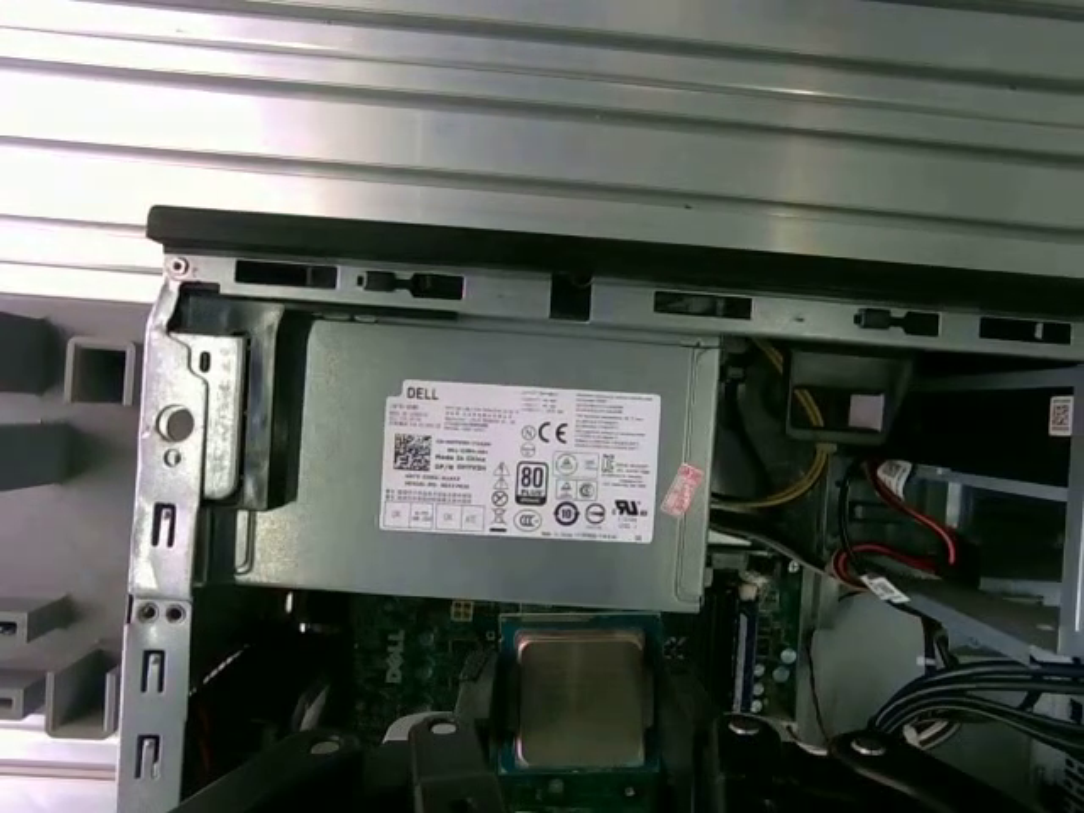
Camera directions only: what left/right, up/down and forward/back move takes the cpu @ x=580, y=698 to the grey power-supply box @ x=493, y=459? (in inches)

left: 1; up: 2; forward: 2

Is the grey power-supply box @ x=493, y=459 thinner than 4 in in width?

yes

